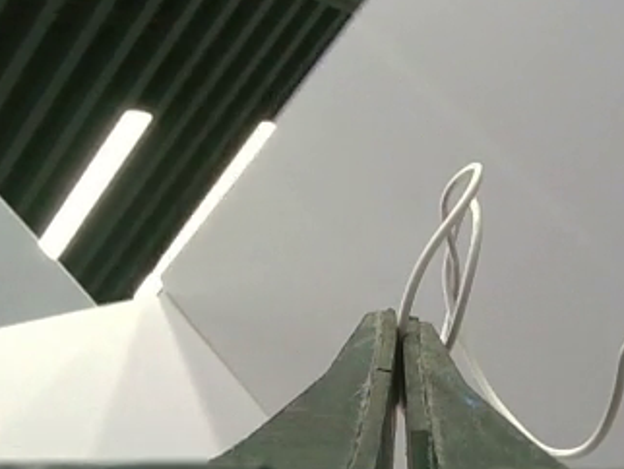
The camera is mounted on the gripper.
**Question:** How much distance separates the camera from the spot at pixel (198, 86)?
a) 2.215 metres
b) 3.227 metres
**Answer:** a

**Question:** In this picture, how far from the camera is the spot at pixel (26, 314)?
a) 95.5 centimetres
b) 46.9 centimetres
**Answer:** a

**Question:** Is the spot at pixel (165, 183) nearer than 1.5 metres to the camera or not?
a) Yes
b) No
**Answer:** b

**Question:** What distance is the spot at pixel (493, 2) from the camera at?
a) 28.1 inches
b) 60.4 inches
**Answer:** a

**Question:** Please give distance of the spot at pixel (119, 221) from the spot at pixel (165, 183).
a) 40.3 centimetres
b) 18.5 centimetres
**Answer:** b

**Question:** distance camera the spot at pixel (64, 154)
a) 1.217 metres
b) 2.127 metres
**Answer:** b

